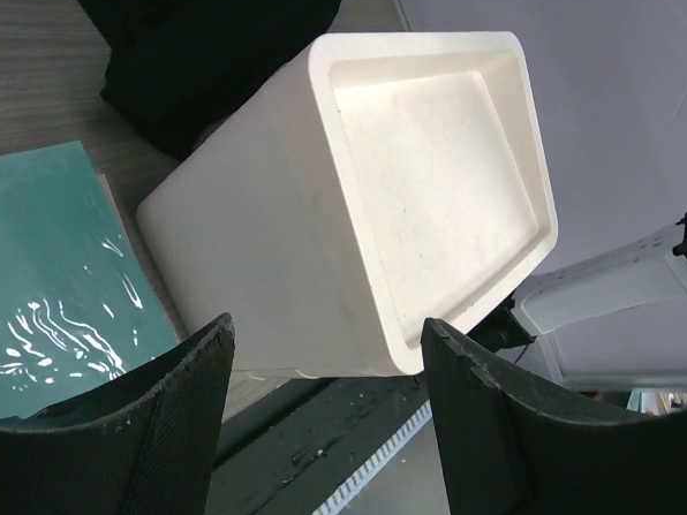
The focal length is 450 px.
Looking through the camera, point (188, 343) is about 115 millimeters away.
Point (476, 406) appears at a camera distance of 93 millimeters.
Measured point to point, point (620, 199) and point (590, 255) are 110 millimeters apart.
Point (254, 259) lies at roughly 310 millimeters from the camera.
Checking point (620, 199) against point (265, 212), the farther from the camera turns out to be point (620, 199).
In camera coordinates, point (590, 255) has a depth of 798 millimeters.
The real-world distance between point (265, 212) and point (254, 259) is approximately 42 millimeters.
